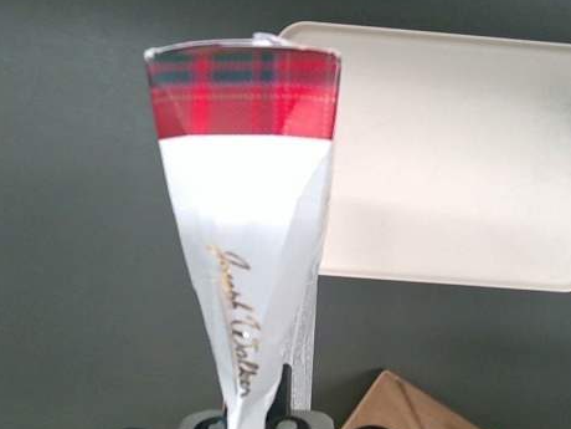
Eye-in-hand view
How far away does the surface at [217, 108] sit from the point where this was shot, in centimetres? 11.0
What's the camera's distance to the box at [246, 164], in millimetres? 110
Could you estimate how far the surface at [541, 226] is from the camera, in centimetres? 53.3
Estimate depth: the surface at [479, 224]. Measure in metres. 0.533
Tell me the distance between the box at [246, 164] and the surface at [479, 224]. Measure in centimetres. 48.0
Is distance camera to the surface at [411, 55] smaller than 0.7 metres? yes
